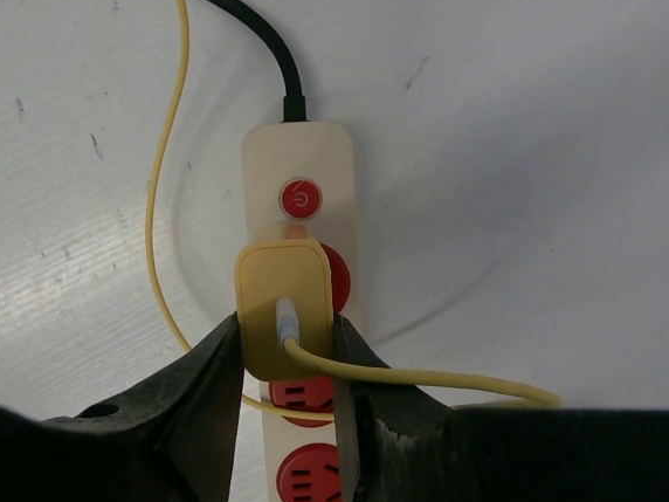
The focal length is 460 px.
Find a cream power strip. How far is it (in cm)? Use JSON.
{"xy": [297, 157], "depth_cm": 18.5}
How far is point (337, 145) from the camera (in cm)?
18.5
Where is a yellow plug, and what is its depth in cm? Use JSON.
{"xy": [282, 273], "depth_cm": 13.2}
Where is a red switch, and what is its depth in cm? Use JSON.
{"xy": [301, 200], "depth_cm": 18.7}
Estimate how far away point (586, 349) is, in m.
0.234
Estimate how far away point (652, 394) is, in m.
0.240
